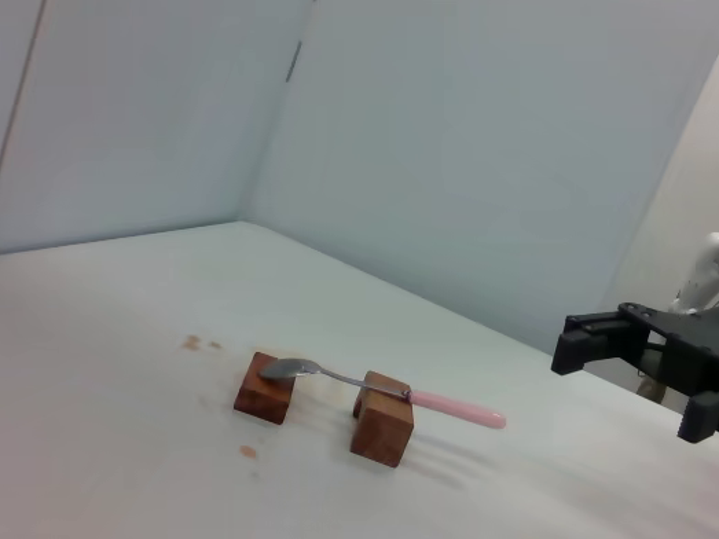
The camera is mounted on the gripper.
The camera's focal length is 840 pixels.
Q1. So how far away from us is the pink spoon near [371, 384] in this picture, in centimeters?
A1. 50.3

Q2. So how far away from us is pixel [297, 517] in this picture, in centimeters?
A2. 39.5

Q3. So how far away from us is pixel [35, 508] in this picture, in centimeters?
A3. 33.4

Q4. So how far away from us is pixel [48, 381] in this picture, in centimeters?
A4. 43.1

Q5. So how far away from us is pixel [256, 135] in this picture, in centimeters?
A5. 85.1

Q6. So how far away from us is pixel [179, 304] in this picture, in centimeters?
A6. 60.0

